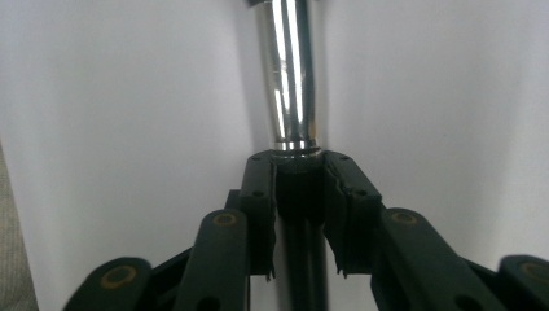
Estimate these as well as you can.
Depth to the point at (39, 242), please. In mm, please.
115 millimetres.
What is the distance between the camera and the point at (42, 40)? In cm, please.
I'd estimate 9.7 centimetres.
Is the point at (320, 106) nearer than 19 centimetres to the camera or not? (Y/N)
Y.
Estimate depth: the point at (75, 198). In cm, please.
The point at (75, 198) sits about 11.0 centimetres away.
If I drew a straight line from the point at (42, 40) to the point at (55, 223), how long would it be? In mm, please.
Best guess: 70 millimetres.
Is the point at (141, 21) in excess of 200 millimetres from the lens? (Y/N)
N.
